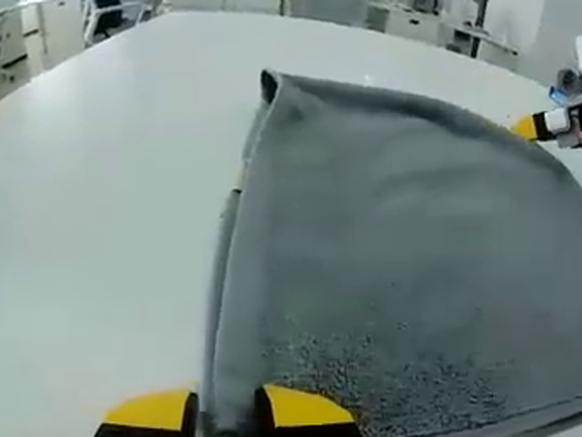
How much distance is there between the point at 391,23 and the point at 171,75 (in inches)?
97.37

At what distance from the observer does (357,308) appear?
151 mm

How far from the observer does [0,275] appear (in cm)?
13.9

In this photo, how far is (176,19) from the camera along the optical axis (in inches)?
29.44

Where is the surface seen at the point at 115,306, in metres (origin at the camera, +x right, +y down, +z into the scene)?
(-0.077, 0.039, 0.143)

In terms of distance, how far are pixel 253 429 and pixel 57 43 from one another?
3.516 m

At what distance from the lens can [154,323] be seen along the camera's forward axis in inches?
5.53

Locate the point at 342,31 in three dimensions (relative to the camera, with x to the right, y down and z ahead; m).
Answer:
(0.139, -0.460, 0.808)

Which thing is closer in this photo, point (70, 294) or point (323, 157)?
point (70, 294)

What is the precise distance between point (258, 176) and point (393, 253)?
85mm

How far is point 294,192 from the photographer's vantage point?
0.202 m

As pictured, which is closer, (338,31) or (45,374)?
(45,374)

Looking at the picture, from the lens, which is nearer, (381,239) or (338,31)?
(381,239)

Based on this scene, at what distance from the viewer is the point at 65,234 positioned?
0.171 meters

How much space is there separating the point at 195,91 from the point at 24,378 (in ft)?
1.035

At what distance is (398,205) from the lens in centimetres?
21.1

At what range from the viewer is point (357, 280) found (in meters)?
0.163

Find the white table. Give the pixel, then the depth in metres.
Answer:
(50,203), 0.188 metres
